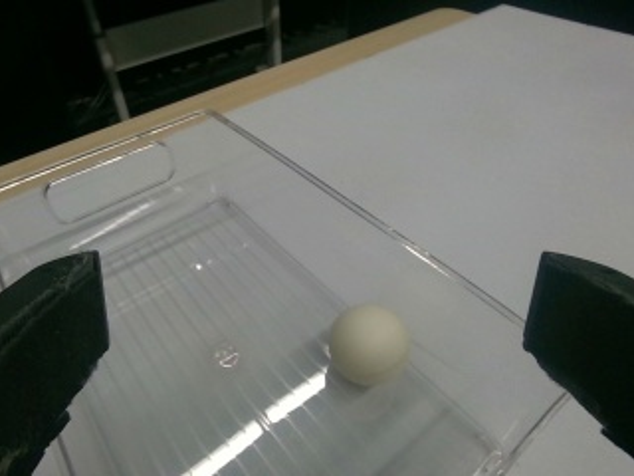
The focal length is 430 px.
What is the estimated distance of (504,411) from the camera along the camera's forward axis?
0.741ft

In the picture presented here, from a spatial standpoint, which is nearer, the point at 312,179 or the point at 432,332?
the point at 432,332

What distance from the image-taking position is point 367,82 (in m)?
0.50

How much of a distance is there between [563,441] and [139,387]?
0.703ft

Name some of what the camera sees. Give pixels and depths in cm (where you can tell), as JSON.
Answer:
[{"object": "clear plastic tray", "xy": [304, 183]}, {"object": "small white ball", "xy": [367, 344], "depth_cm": 21.3}]

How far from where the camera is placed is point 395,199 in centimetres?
34.7

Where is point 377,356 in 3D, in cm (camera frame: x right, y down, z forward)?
(2.9, 5.7, 21.1)

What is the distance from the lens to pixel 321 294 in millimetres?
275

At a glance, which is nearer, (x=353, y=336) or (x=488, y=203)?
(x=353, y=336)

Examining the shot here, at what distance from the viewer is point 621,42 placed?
58.1 cm

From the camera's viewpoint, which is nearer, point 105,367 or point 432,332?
point 105,367

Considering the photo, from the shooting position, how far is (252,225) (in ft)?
1.05

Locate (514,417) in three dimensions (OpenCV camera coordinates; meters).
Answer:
(0.098, 0.090, 0.223)

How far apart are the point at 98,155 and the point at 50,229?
0.354ft

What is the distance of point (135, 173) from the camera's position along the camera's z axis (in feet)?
1.21

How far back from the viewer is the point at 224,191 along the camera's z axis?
1.151ft

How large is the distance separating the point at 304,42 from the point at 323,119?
7.056ft

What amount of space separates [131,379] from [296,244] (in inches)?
5.45
